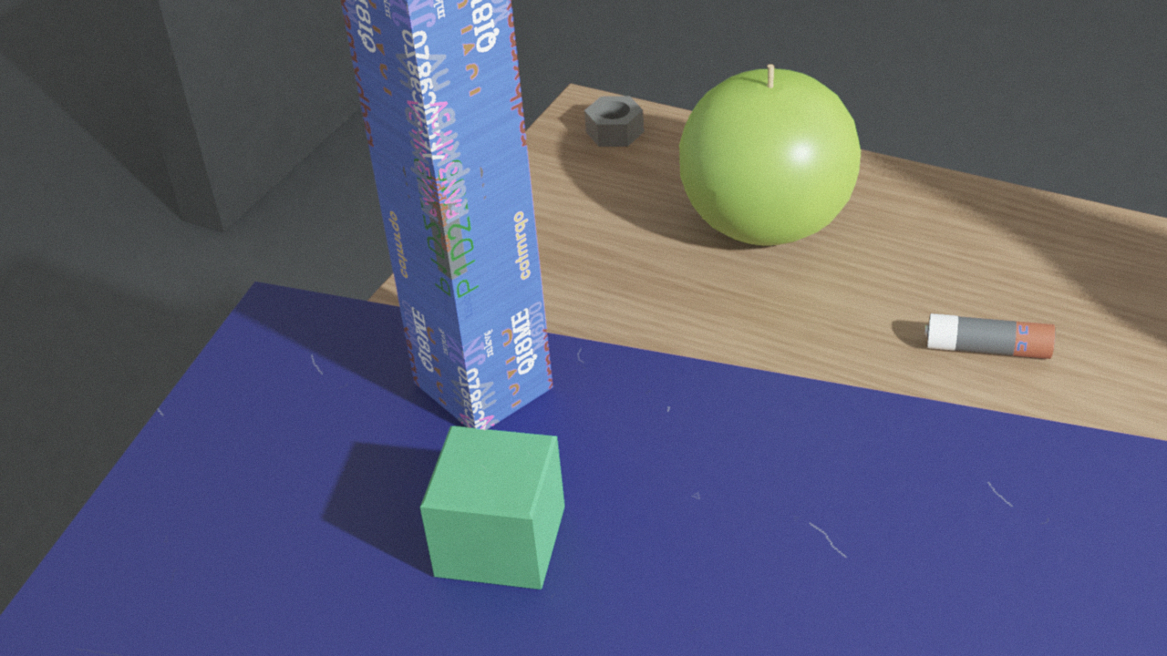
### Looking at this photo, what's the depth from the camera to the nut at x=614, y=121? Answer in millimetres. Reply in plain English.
Roughly 740 mm.

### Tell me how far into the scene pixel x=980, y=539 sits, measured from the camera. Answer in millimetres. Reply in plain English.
Pixel x=980, y=539 sits about 541 mm away.

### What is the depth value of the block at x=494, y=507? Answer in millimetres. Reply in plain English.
The depth is 515 mm.

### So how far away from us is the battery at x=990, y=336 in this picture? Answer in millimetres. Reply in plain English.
Approximately 607 mm.

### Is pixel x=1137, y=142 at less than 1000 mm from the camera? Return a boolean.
false

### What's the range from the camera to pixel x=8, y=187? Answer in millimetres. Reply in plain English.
I'd estimate 1998 mm.

